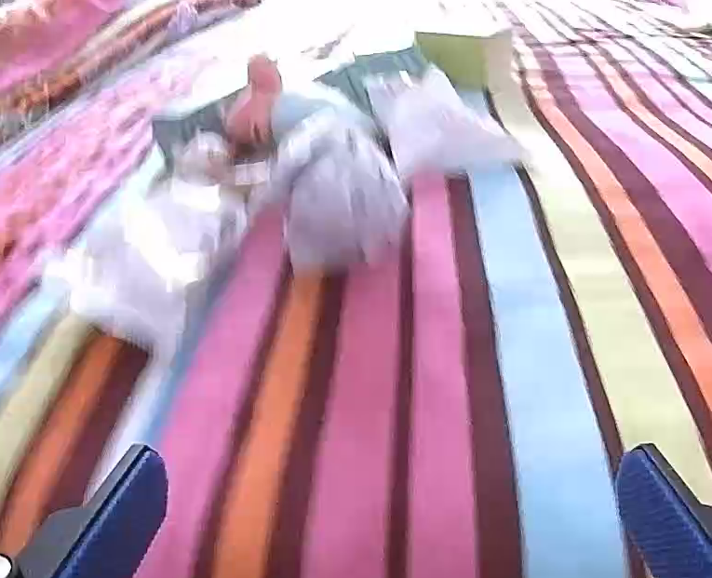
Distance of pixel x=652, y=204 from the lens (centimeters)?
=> 30.3cm, roughly.
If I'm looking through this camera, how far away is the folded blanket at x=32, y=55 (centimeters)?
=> 73.4cm.
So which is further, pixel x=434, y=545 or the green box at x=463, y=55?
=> My answer is the green box at x=463, y=55.
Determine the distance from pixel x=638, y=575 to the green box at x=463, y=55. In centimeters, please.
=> It comes to 46.6cm.
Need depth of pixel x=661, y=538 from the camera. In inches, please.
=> Depth: 3.3in.
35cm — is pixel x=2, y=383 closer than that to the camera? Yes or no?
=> yes
